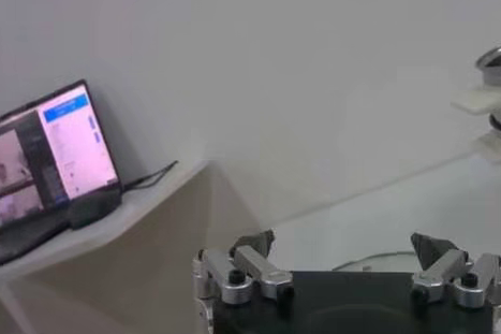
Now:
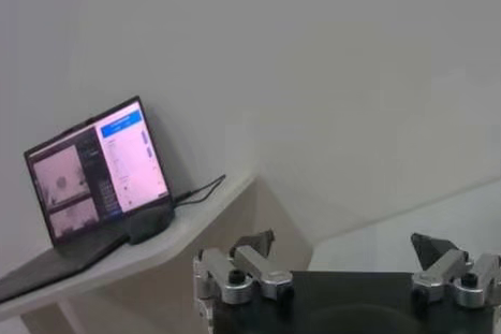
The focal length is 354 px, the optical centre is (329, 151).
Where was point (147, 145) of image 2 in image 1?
[94, 130]
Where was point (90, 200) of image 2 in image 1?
[33, 187]
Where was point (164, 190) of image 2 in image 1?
[113, 176]
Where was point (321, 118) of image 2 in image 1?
[273, 104]
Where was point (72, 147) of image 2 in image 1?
[11, 132]
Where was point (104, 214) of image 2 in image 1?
[49, 202]
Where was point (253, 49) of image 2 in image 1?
[204, 34]
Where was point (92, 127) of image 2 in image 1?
[34, 111]
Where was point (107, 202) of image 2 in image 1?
[53, 189]
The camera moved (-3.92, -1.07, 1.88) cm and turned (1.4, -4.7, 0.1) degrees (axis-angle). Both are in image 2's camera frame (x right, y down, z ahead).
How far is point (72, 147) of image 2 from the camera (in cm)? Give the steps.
In image 1: (11, 132)
Lens distortion: too large to triangulate
Depth by eye: about 79.1 cm
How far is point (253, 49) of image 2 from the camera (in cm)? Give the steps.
In image 1: (204, 34)
Lens distortion: small
Corrected for the turn = (204, 34) rotated by (-1.4, 4.7, -0.1) degrees = (236, 46)
Disparity in x = 236 - 253 = -17 px
Pixels from centre = 236 - 329 = -93 px
Depth = (focal length * move right - pixels from centre * move ahead) / disparity = (354 * (-3.92) - (-93) * 1.88) / (-17) = (-1387.68 - (-174.84)) / (-17) = -1212.84 / (-17) = 71.3 cm
